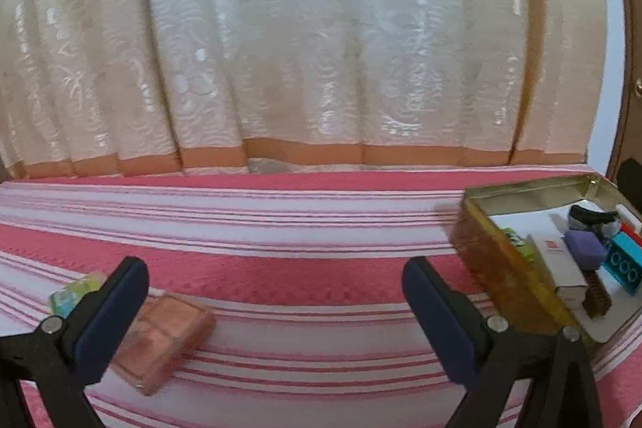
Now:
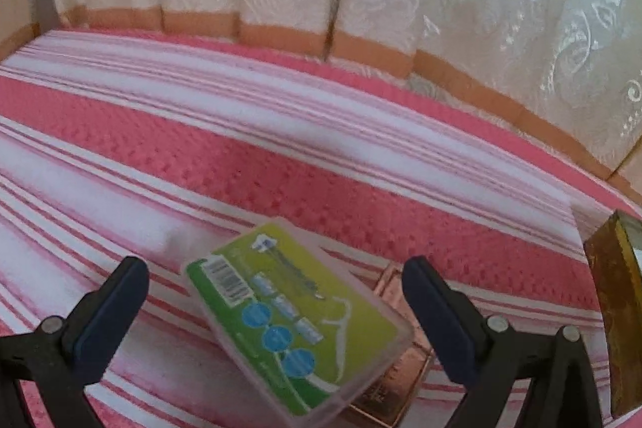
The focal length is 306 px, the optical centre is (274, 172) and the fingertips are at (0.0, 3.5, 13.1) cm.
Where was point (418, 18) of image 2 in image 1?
[231, 117]
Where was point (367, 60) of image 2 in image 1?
[210, 163]
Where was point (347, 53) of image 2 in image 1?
[194, 163]
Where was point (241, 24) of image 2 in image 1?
[120, 161]
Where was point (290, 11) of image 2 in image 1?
[146, 144]
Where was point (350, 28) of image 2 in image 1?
[186, 143]
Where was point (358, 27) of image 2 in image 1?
[191, 141]
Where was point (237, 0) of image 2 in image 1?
[113, 143]
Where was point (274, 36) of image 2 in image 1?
[143, 165]
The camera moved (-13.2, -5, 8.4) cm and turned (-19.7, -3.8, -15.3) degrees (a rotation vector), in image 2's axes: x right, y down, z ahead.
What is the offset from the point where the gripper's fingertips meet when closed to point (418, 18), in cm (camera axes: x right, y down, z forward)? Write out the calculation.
In image 1: (231, 117)
Lens distortion: too large to triangulate
Estimated depth ~ 24.3 cm
Right of the camera ~ 13.9 cm
Down from the camera ~ -14.7 cm
From the fingertips = (right, down, depth) - fingertips = (13.9, -14.7, 24.3) - (0.0, 3.5, 13.1) = (13.9, -18.2, 11.2) cm
If I closed now, would that point be between the fingertips? no
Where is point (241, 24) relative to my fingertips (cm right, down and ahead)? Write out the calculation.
In image 1: (120, 161)
Lens distortion: too large to triangulate
Estimated depth ~ 29.6 cm
Right of the camera ~ -3.4 cm
Down from the camera ~ -15.6 cm
From the fingertips = (right, down, depth) - fingertips = (-3.4, -15.6, 29.6) - (0.0, 3.5, 13.1) = (-3.4, -19.1, 16.5) cm
If I closed now, would that point be between the fingertips? no
